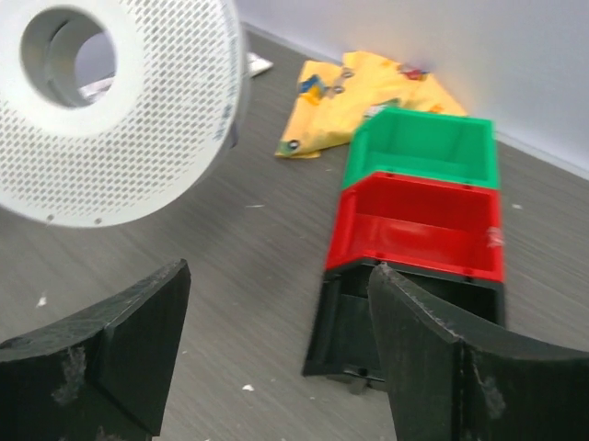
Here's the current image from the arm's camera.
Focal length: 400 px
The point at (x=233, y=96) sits 22.7 centimeters from the camera.
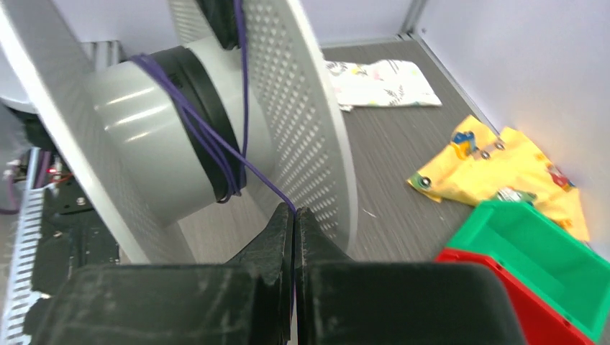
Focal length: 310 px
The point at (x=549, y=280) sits 47.0 centimeters from the camera.
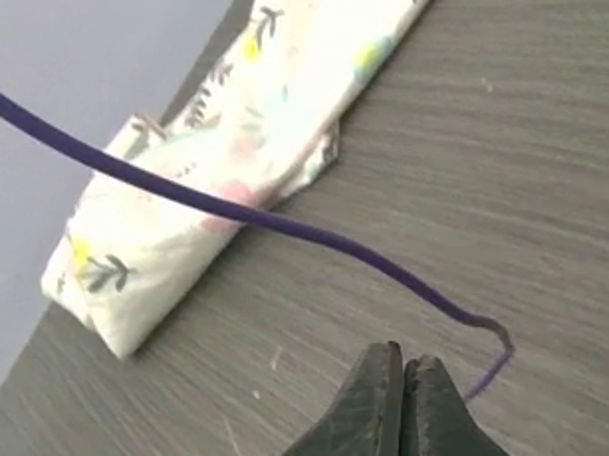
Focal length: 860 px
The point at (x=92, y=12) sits 63.5 centimeters from the camera.
